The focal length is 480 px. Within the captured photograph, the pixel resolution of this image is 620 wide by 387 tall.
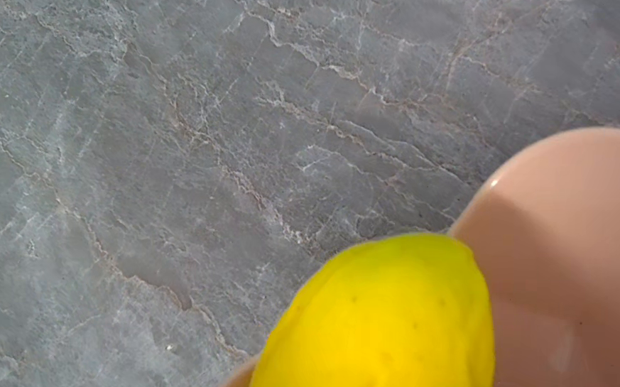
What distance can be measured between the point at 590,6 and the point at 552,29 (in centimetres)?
1.6

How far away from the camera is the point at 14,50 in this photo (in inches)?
9.66

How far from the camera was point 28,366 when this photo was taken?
0.207m

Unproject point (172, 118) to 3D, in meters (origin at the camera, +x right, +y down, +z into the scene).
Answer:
(-0.060, -0.031, 0.213)

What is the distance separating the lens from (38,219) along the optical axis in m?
0.220

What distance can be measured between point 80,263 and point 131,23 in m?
0.107

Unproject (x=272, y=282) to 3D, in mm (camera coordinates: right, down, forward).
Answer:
(-14, 32, 186)

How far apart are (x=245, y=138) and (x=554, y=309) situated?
0.424 ft

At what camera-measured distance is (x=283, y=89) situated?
0.201 meters

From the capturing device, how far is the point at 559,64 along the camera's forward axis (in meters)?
0.173

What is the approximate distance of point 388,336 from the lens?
0.246 ft

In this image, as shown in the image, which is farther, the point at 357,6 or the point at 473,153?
the point at 357,6

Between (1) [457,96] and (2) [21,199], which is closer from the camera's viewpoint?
(1) [457,96]

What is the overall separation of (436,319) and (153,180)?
16.0cm

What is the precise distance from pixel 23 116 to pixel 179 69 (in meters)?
0.084

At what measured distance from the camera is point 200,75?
0.213 m

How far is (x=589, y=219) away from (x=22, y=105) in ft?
0.806

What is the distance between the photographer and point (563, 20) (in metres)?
0.176

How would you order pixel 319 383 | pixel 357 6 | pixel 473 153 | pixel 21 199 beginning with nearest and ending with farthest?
1. pixel 319 383
2. pixel 473 153
3. pixel 357 6
4. pixel 21 199

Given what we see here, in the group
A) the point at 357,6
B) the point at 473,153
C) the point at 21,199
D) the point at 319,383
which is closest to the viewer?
the point at 319,383

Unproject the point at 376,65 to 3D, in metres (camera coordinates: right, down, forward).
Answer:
(0.027, -0.049, 0.192)

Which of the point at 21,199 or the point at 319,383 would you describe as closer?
the point at 319,383

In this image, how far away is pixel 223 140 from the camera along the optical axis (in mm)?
204
